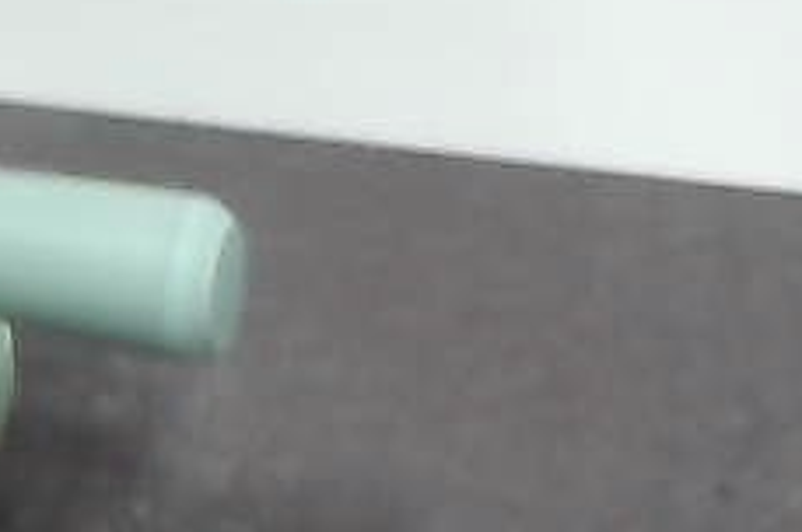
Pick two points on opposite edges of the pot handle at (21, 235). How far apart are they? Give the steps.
Physical span ≈ 2.8 cm
Endpoints: (5, 315), (34, 174)
Apparent span = sqrt((34 - 5)^2 + (315 - 174)^2) = 144 px
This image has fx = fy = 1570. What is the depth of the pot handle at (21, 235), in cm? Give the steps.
Distance from the camera = focal length * physical span / apparent span = 1570 * 2.8 / 144 = 30.5 cm
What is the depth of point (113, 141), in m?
0.694
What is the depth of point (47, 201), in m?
0.299
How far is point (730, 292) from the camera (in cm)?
60.8
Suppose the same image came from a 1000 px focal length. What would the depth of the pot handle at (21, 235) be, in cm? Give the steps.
Distance from the camera = focal length * physical span / apparent span = 1000 * 2.8 / 144 = 19.4 cm
